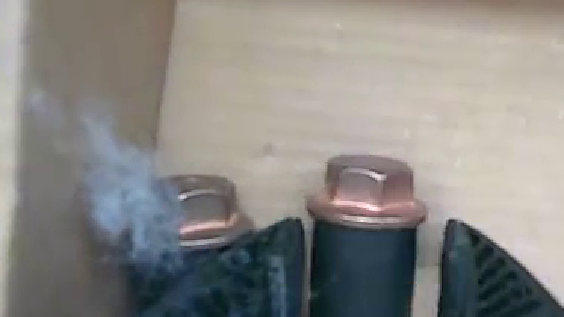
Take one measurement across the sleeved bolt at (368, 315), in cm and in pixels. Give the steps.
True span ≈ 1.7 cm
Edge pixels: (311, 315), (410, 316)
Span in the image = √((410 − 311)² + (316 − 315)²) = 99 px
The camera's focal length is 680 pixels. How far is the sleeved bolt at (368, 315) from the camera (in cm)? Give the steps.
Depth = focal length × true span / span in the image = 680 × 1.7 / 99 = 11.7 cm
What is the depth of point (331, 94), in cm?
12.7
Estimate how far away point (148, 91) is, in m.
0.116
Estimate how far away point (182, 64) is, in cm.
12.6
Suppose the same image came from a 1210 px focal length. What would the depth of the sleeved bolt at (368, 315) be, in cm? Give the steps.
Depth = focal length × true span / span in the image = 1210 × 1.7 / 99 = 20.8 cm
